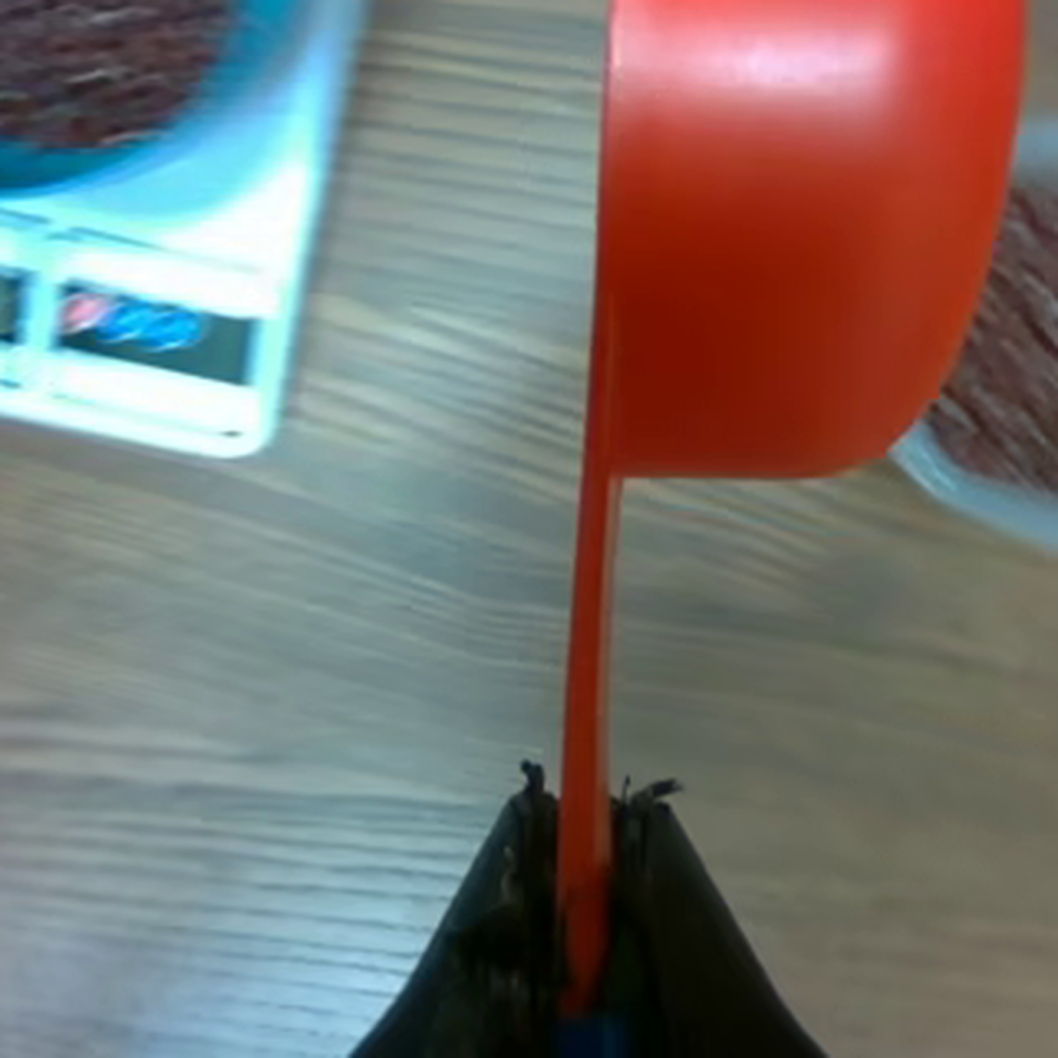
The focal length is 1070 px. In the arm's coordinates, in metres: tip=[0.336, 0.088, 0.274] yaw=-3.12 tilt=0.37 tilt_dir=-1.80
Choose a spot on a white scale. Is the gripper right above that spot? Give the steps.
White scale: pixel (84, 311)
Going straight down, the gripper lands at: (543, 501)
Offset right in the image ≈ -0.148 m
Offset up in the image ≈ 0.064 m
Image right, in the arm's axes = (cos(yaw), sin(yaw)) = (cos(-3.12), sin(-3.12)) = (-1.000, -0.022)
Image up, in the arm's axes = (-sin(yaw), cos(yaw)) = (0.022, -1.000)
Move = offset right × image right + offset up × image up = -0.148 × (-1.000, -0.022) + 0.064 × (0.022, -1.000) = (0.149, -0.061) m
Target = tip + move = (0.336, 0.088) + (0.149, -0.061) = (0.485, 0.027) m
Length of the move = √(0.149² + (-0.061)²) = 0.161 m
Lined up (within 0.02 m)? 0.161 ≥ 0.02, so no
